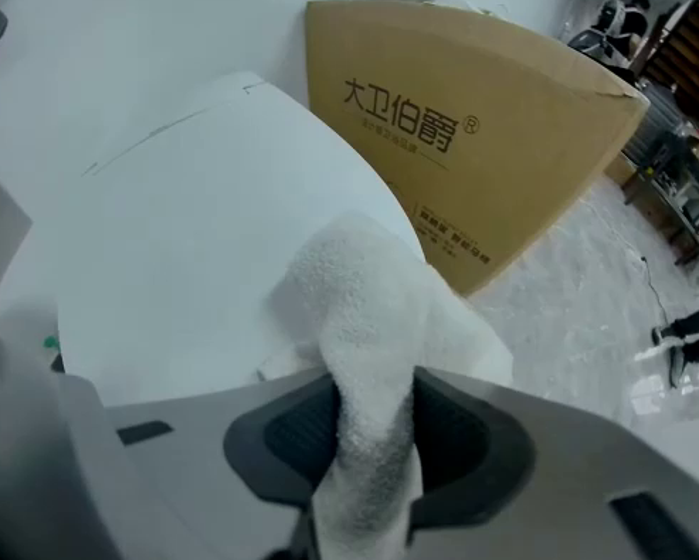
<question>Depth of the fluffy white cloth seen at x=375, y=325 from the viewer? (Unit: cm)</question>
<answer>about 10.6 centimeters</answer>
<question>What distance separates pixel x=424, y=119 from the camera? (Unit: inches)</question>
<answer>about 13.8 inches</answer>
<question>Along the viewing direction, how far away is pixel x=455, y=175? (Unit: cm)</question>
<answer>about 38.6 centimeters</answer>
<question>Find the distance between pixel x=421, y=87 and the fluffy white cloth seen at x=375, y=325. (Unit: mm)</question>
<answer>about 458 millimeters</answer>
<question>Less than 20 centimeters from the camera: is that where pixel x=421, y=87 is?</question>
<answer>no</answer>
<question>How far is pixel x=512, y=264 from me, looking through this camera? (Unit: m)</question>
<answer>about 0.691 meters</answer>
